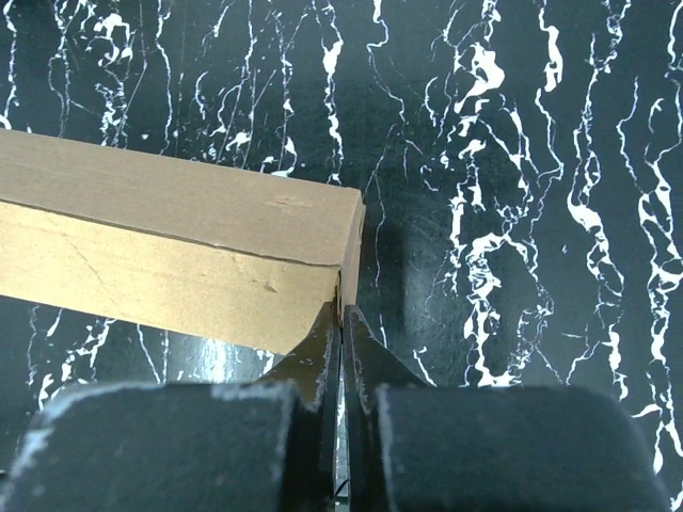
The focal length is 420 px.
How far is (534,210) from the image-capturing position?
330mm

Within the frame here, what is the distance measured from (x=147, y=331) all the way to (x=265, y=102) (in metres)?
0.213

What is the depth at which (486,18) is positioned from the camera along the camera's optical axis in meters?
0.334

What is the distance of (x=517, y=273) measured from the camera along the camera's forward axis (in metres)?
0.330

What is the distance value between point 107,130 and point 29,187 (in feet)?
0.722

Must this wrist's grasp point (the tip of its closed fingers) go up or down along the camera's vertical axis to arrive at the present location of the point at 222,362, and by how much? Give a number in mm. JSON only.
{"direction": "down", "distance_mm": 64}

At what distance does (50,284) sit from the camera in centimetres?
16.1

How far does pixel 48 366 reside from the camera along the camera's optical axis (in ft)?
1.149

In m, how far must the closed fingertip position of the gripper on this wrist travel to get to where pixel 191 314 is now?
0.058

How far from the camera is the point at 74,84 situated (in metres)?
0.353

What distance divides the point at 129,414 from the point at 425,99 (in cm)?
34.4

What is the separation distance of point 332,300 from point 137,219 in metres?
0.078

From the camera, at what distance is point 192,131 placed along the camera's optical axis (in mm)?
346

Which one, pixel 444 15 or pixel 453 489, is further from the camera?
pixel 444 15

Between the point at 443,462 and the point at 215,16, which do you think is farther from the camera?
the point at 215,16

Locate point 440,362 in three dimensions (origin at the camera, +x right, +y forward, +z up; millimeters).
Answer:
(75, 332, -81)

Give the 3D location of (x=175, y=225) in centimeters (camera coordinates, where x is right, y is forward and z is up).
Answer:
(-6.2, 15.2, 1.3)

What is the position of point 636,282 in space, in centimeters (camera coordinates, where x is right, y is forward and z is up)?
(22.8, 32.4, -1.7)

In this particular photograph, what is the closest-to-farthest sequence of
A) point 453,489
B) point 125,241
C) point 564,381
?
point 453,489, point 125,241, point 564,381

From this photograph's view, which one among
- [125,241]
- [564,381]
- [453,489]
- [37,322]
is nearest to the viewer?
[453,489]

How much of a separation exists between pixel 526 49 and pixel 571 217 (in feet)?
0.456

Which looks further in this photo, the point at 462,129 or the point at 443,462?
the point at 462,129

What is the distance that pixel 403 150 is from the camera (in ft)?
1.103

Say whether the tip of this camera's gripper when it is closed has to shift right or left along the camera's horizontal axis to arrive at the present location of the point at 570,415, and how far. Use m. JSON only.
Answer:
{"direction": "right", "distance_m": 0.019}

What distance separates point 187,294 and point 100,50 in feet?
1.025

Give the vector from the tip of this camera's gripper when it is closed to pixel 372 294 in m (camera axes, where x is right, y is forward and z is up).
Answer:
(0.024, 0.187, -0.008)

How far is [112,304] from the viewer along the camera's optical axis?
0.530 ft
